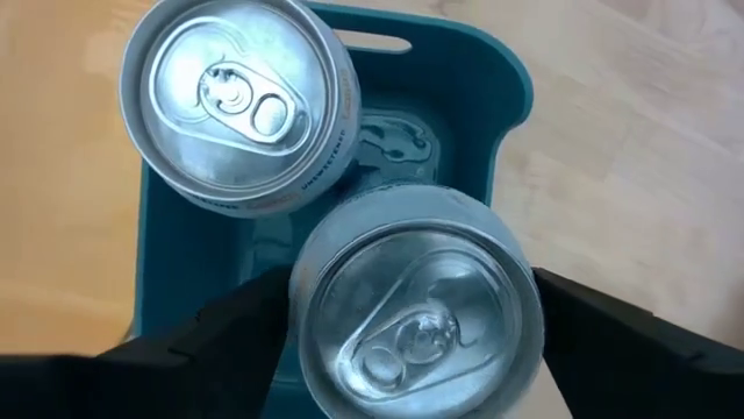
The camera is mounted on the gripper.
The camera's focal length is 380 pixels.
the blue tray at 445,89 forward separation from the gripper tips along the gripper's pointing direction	9 cm
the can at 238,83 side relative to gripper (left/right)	left
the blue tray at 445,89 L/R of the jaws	right
